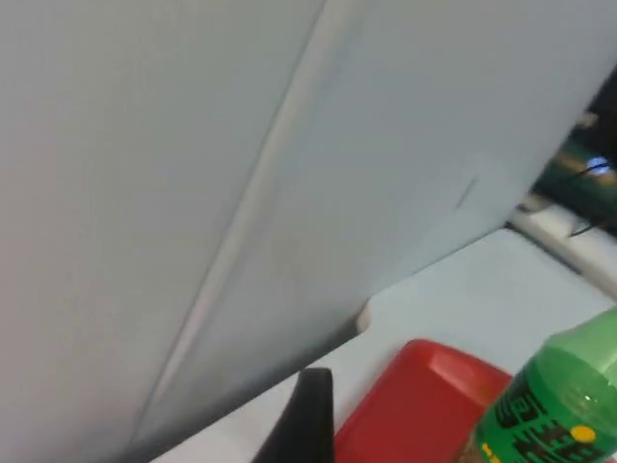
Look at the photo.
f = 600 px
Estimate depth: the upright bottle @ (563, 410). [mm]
297 millimetres

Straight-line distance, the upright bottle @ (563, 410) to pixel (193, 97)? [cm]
22.9 centimetres

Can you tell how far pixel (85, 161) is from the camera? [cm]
20.3 centimetres

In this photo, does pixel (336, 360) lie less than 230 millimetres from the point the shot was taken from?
No

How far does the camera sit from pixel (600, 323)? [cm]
31.5 centimetres

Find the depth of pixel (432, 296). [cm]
67.2 centimetres

